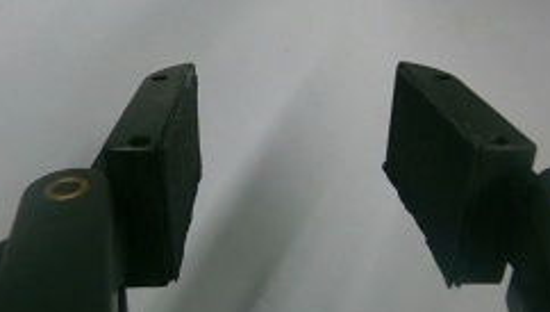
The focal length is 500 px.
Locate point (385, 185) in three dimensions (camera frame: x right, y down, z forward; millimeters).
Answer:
(32, 9, 146)

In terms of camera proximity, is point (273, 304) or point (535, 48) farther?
point (535, 48)

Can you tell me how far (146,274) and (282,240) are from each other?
59 millimetres

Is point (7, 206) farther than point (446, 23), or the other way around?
point (446, 23)

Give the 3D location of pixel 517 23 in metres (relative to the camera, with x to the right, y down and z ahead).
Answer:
(0.086, -0.047, 0.174)

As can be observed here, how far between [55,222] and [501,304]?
0.122m

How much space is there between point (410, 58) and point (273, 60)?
4.6cm

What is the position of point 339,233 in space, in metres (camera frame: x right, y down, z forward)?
(0.018, 0.021, 0.139)

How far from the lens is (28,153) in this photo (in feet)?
0.432

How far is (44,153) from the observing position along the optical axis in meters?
0.132

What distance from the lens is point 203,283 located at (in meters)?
0.129

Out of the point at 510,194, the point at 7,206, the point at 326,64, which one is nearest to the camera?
the point at 510,194

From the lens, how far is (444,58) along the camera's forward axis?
6.46 inches

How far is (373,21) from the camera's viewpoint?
0.165 meters

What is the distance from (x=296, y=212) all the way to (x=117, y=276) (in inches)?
3.18

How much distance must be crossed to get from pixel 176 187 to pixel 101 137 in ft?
0.202

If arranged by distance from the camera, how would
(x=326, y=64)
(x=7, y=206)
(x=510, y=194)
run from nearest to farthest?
(x=510, y=194) → (x=7, y=206) → (x=326, y=64)

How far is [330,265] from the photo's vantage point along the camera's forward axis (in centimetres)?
13.6

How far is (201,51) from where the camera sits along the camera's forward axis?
150 millimetres

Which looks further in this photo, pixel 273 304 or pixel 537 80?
pixel 537 80

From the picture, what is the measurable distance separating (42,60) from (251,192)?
0.072 meters

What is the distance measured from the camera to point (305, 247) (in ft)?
0.447

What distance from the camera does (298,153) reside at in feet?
0.475
